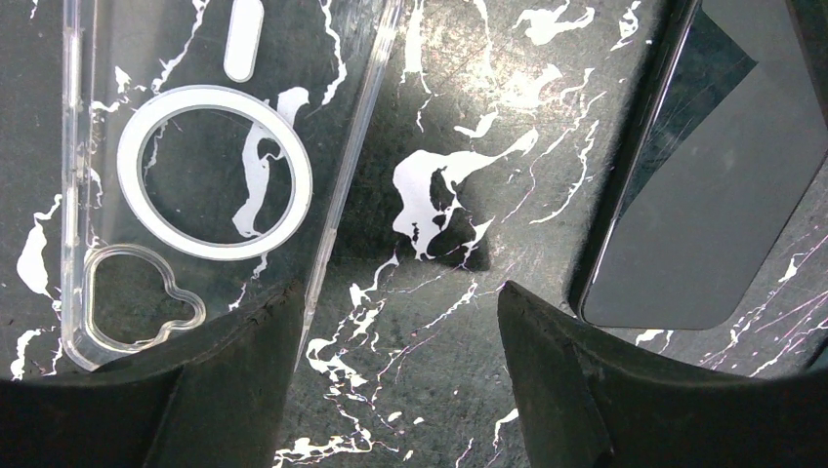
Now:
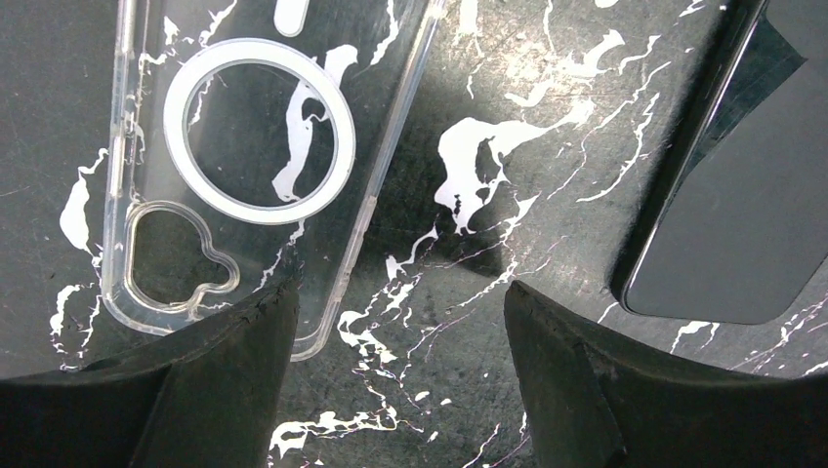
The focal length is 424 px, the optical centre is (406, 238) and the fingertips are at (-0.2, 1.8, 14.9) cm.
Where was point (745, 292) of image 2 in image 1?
[693, 300]
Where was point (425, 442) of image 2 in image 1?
[401, 461]
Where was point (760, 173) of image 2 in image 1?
[695, 190]
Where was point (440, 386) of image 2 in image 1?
[412, 406]
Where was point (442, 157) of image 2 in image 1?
[397, 188]
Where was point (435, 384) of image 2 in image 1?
[407, 404]
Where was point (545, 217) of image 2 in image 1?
[501, 240]
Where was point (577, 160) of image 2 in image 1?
[527, 185]
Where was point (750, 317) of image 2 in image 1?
[700, 322]
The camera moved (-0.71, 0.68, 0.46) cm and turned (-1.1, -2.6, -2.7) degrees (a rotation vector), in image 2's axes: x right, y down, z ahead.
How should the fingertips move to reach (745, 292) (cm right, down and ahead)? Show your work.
Match in image 1: (693, 300)
Lens distortion: small
Without the rotation = (693, 300) rotated by (1.1, 2.6, 2.7) degrees = (718, 308)
Disparity in x = 718 - 745 = -27 px
Pixels from centre = 718 - 406 = 312 px
Depth = (focal length * move right - pixels from centre * move ahead) / disparity = (424 * (-0.71) - 312 * 0.46) / (-27) = (-301.04 - 143.52) / (-27) = -444.56 / (-27) = 16.5 cm
Right of the camera ~ 13.4 cm
Down from the camera ~ 2.2 cm
Offset = (right, down, depth) - fingertips = (13.4, 2.2, 16.5) - (-0.2, 1.8, 14.9) = (13.6, 0.4, 1.6) cm
Would closing now pinch that exact spot? no
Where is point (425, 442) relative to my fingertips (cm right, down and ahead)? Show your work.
Match in image 1: (401, 461)
Lens distortion: small
Without the rotation = (401, 461) rotated by (1.1, 2.6, 2.7) degrees = (410, 451)
Disparity in x = 410 - 425 = -15 px
Pixels from centre = 410 - 406 = 4 px
Depth = (focal length * move right - pixels from centre * move ahead) / disparity = (424 * (-0.71) - 4 * 0.46) / (-15) = (-301.04 - 1.84) / (-15) = -302.88 / (-15) = 20.2 cm
Right of the camera = (x - centre x) * depth / focal length = (425 - 406) * 20.2 / 424 = 0.9 cm
Down from the camera = (y - centre y) * depth / focal length = (442 - 238) * 20.2 / 424 = 9.7 cm
Offset = (right, down, depth) - fingertips = (0.9, 9.7, 20.2) - (-0.2, 1.8, 14.9) = (1.1, 7.9, 5.3) cm
Would closing now pinch that exact spot? no
